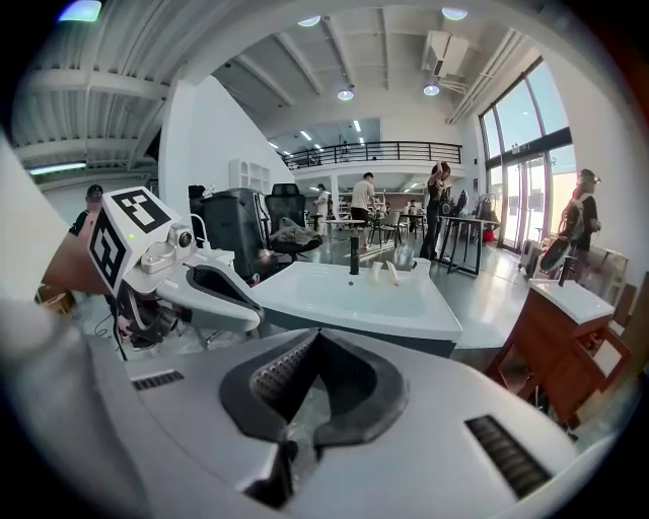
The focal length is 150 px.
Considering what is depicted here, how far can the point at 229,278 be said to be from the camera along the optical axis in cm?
16.2

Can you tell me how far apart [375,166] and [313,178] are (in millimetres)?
2552

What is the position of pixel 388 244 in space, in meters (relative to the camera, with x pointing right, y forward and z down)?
(1.572, 3.417, -0.251)

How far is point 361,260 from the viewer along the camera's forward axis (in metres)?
2.41

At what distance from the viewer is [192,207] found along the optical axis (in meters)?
1.38

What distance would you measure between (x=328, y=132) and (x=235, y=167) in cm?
500.9

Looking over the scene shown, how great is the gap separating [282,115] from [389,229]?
6.23 m

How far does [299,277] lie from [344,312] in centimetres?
33.1

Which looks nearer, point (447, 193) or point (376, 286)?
point (376, 286)

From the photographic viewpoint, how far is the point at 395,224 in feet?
9.74

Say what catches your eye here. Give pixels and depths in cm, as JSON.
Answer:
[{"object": "sink", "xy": [345, 299], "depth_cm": 51.2}]

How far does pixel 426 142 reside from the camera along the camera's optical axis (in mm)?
4423

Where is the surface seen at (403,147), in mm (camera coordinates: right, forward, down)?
(3175, 4848, -4220)

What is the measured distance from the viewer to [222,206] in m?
1.34

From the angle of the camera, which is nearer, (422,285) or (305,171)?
(422,285)

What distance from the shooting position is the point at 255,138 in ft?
9.57

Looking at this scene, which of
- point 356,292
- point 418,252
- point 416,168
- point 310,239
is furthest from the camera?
point 416,168

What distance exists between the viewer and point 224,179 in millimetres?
2434
